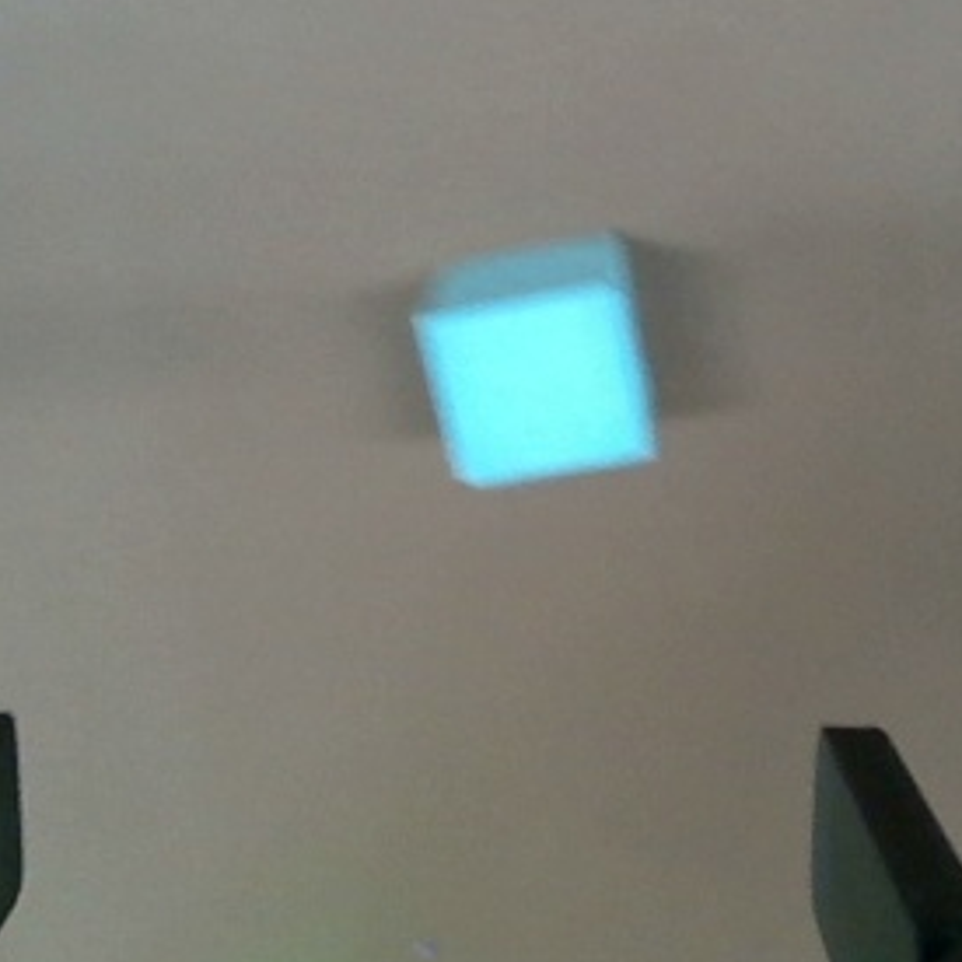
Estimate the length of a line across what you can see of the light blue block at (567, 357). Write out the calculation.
Real span: about 6.7 cm
Edges: (433, 383), (642, 343)
Span in pixels = sqrt((642 - 433)^2 + (383 - 343)^2) = 213 px
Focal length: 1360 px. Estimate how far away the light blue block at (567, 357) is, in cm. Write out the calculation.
Depth = focal length * real span / span in pixels = 1360 * 6.7 / 213 = 42.8 cm
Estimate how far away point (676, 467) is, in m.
0.497
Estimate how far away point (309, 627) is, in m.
0.532
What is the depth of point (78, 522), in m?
0.525
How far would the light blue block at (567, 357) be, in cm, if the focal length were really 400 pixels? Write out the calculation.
Depth = focal length * real span / span in pixels = 400 * 6.7 / 213 = 12.6 cm
